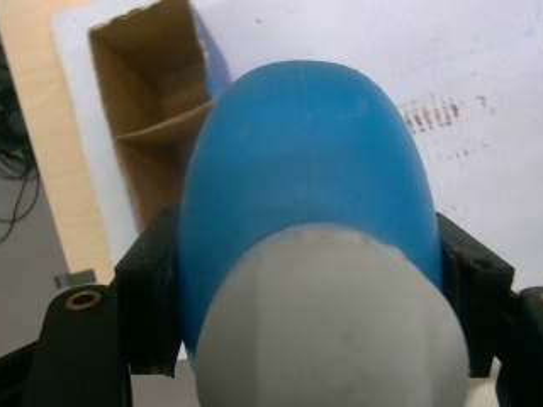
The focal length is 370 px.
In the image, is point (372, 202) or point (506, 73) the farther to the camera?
point (506, 73)

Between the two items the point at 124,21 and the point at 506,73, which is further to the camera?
the point at 506,73

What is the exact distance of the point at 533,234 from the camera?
468mm

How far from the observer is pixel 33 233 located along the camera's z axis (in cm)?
116.9

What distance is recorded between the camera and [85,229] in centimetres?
51.3

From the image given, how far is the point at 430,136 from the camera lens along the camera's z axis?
0.465 m

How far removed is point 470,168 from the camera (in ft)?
1.527

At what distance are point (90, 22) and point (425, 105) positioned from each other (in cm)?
44.8

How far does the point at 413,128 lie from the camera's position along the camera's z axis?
1.525 ft

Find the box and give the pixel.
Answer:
(146, 128)

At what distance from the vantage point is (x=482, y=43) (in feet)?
1.487

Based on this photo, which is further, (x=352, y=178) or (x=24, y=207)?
(x=24, y=207)

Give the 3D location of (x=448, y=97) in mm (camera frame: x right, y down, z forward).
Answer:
(219, -131, 460)

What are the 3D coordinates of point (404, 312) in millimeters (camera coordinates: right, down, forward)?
(20, 16, 55)

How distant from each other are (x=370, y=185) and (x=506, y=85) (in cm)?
48.5

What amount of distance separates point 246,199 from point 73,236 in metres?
0.524

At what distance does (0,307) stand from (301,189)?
4.997ft

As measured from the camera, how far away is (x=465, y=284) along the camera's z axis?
78 mm

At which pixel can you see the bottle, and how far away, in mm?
(307, 170), 74 mm
